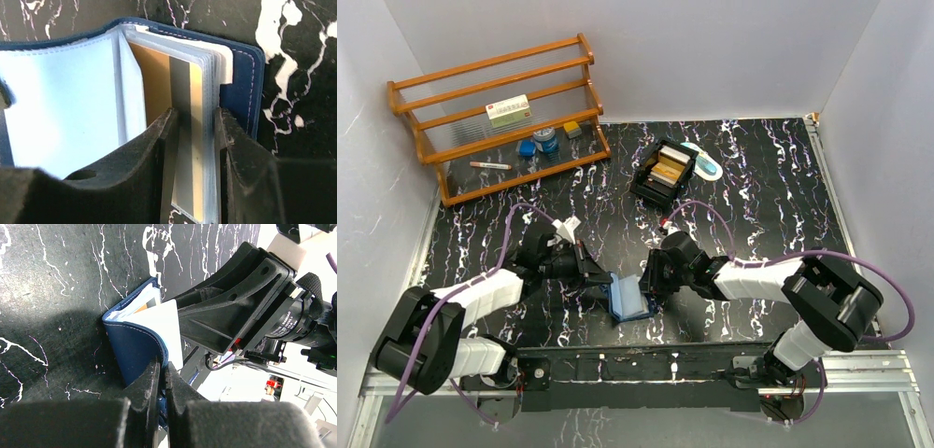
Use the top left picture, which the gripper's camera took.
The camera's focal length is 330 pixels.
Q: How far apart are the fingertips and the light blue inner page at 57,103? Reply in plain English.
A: Something like 2.4 inches.
